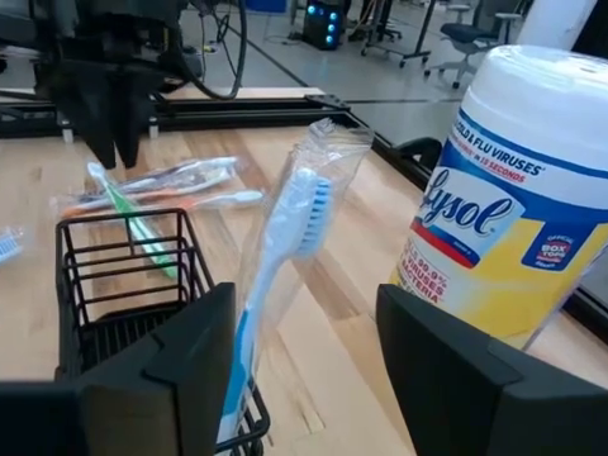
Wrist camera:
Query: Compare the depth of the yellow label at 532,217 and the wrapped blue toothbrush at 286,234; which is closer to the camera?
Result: the wrapped blue toothbrush
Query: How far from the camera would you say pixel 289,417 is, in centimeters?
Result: ~26.5 centimetres
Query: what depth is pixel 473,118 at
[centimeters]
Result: ~23.4 centimetres
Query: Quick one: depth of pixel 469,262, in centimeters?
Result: ~25.0 centimetres
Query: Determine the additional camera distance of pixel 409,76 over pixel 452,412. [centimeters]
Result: ~431.9 centimetres
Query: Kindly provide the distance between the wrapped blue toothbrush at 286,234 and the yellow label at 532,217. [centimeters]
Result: ~14.9 centimetres
